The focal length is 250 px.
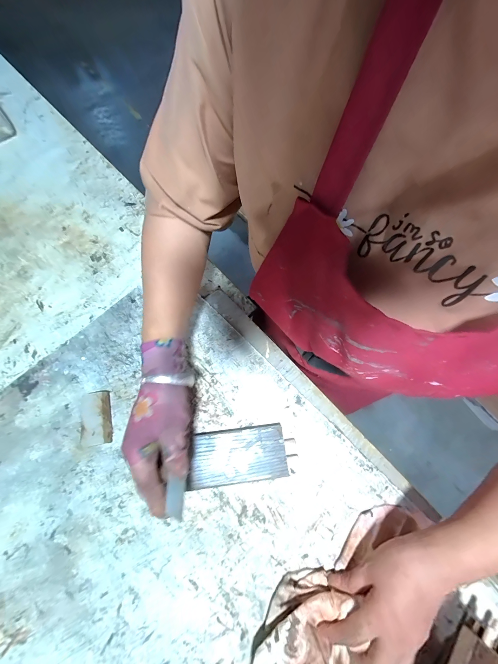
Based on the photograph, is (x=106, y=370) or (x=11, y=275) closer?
(x=106, y=370)

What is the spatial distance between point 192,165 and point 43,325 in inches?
14.69

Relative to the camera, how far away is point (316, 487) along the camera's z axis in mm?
335

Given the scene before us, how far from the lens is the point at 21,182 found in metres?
0.51

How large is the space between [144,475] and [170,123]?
0.32 metres

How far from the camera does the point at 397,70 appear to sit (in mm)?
117

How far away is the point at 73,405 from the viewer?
35.8 centimetres

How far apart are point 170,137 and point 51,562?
0.49m

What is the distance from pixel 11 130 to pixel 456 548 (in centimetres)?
102.4

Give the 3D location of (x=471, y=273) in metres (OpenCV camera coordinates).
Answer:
(0.138, -0.036, 0.154)

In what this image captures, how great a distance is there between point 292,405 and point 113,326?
1.003ft

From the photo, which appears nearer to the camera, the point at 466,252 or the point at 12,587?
the point at 466,252

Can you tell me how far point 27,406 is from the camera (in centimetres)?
35.6

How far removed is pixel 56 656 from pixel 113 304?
1.408ft

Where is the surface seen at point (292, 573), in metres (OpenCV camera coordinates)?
(0.053, 0.298, 0.305)

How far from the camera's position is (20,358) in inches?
15.53

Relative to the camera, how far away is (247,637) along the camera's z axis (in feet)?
0.95

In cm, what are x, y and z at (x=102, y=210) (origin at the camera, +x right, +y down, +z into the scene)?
(-28.7, -23.6, 48.3)

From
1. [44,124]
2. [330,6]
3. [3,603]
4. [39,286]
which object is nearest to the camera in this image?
[330,6]

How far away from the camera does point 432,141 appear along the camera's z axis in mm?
132

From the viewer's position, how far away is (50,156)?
1.711 ft

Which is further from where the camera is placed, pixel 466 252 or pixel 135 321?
pixel 135 321

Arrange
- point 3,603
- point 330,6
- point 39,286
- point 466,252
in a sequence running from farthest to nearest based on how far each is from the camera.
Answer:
point 39,286
point 3,603
point 466,252
point 330,6
